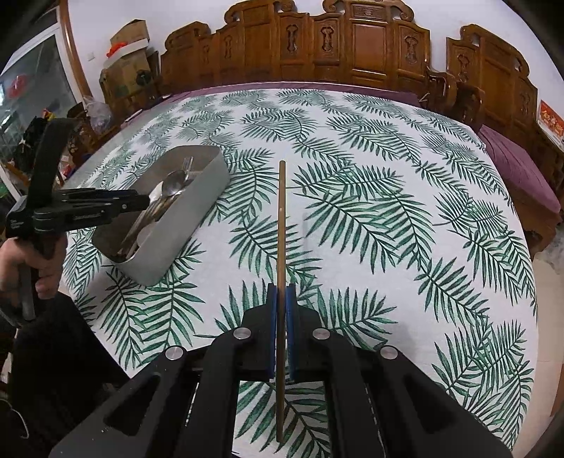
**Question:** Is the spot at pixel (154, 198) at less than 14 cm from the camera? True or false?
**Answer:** false

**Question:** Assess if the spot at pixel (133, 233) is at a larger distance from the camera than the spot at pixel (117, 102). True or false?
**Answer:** false

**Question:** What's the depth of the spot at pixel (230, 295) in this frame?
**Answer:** 20.6 cm

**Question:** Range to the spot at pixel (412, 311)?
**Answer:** 17.1 cm

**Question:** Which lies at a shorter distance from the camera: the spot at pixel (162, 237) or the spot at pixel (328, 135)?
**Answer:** the spot at pixel (162, 237)

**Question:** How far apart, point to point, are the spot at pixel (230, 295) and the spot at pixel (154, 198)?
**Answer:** 20.4 cm

